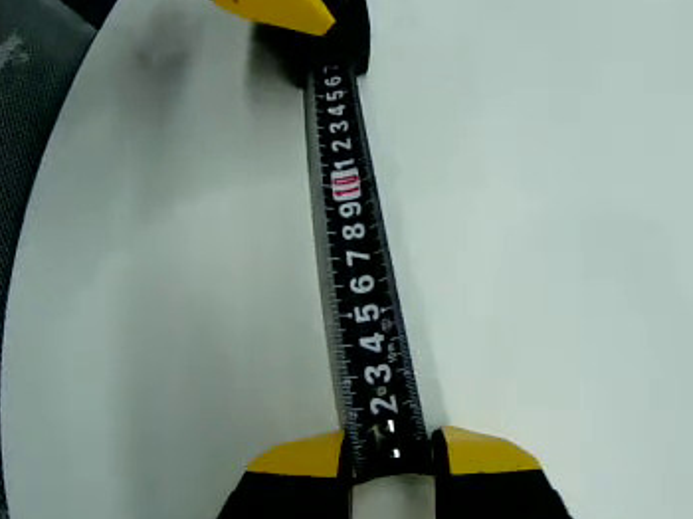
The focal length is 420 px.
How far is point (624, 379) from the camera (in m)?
0.13
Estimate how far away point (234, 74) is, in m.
0.21
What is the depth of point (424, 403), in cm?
13.2
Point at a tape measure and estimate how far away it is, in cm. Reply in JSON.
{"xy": [387, 436], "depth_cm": 11.1}
